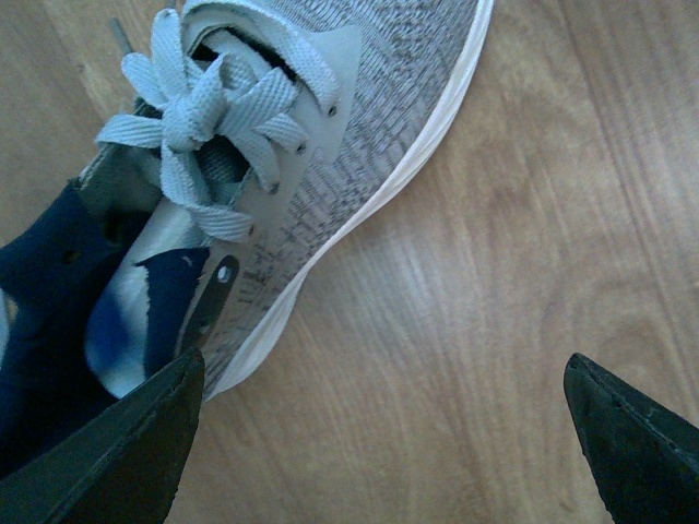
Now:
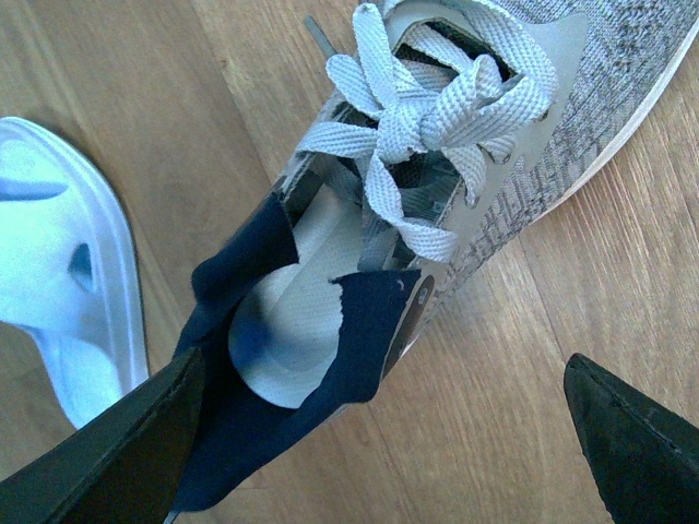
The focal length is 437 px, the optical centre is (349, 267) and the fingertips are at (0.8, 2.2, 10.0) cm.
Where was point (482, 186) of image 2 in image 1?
[275, 173]
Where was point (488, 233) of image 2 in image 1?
[304, 220]
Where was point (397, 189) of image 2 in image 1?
[190, 176]
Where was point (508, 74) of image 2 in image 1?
[290, 75]
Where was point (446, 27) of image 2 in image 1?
[243, 33]
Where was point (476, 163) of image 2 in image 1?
[264, 152]
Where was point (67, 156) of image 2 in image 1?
out of view
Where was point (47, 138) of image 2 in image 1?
out of view
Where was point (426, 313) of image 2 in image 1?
[243, 295]
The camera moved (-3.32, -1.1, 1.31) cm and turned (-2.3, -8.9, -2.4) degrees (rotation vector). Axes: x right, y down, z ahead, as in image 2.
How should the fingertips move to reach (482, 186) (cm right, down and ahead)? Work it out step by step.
Same point in image 1: (275, 173)
Lens distortion: small
With the camera's turn undone = (275, 173) rotated by (2.3, 8.9, 2.4) degrees = (348, 154)
Parallax in x = 348 - 482 = -134 px
Pixels from centre = 348 - 349 = -1 px
Depth = (focal length · move right - pixels from centre · move ahead) / parallax = (437 · (-3.32) - (-1) · 1.31) / (-134) = (-1450.84 - (-1.31)) / (-134) = -1449.53 / (-134) = 10.8 cm
Right of the camera = (x - centre x) · depth / focal length = (482 - 349) · 10.8 / 437 = 3.3 cm
Down from the camera = (y - centre y) · depth / focal length = (186 - 267) · 10.8 / 437 = -2.0 cm
From the fingertips = (right, down, depth) - fingertips = (3.3, -2.0, 10.8) - (0.8, 2.2, 10.0) = (2.5, -4.2, 0.8) cm
Between the fingers? no
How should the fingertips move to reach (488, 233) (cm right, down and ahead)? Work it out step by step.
Same point in image 1: (304, 220)
Lens distortion: small
With the camera's turn undone = (304, 220) rotated by (2.3, 8.9, 2.4) degrees = (374, 202)
Parallax in x = 374 - 488 = -114 px
Pixels from centre = 374 - 349 = 25 px
Depth = (focal length · move right - pixels from centre · move ahead) / parallax = (437 · (-3.32) - 25 · 1.31) / (-114) = (-1450.84 - 32.75) / (-114) = -1483.59 / (-114) = 13.0 cm
Right of the camera = (x - centre x) · depth / focal length = (488 - 349) · 13.0 / 437 = 4.1 cm
Down from the camera = (y - centre y) · depth / focal length = (233 - 267) · 13.0 / 437 = -1.0 cm
From the fingertips = (right, down, depth) - fingertips = (4.1, -1.0, 13.0) - (0.8, 2.2, 10.0) = (3.3, -3.2, 3.0) cm
Between the fingers? no
